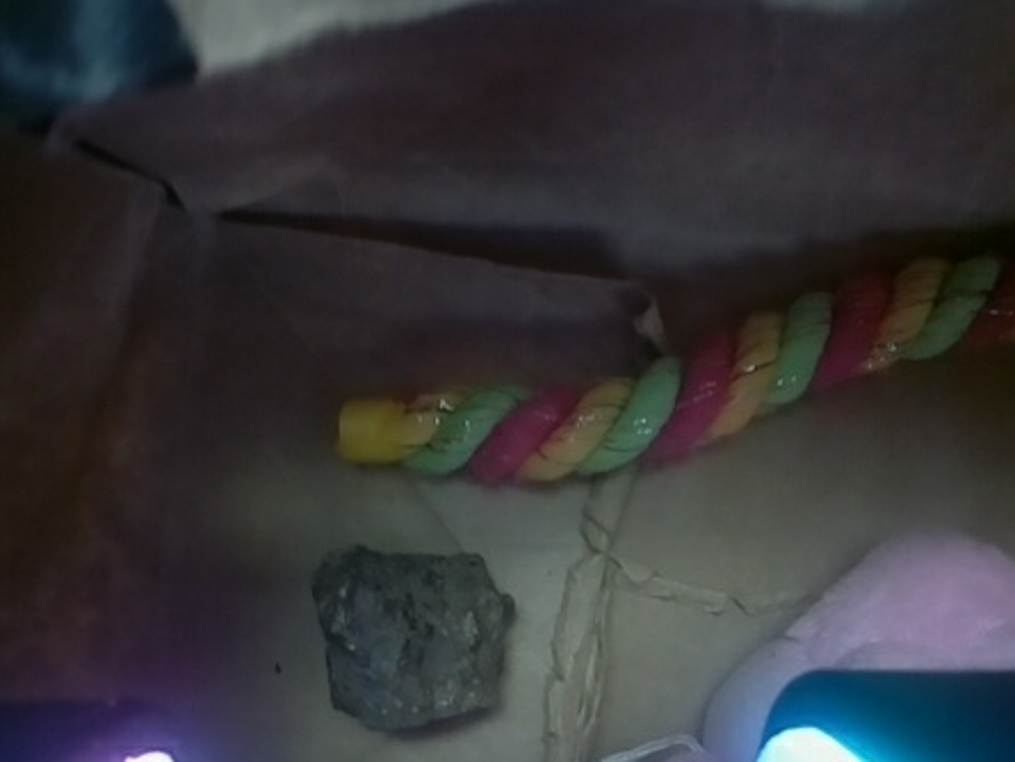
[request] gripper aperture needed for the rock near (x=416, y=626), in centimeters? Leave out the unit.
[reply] 3.2
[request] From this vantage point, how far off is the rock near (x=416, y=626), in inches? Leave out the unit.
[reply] 5.1
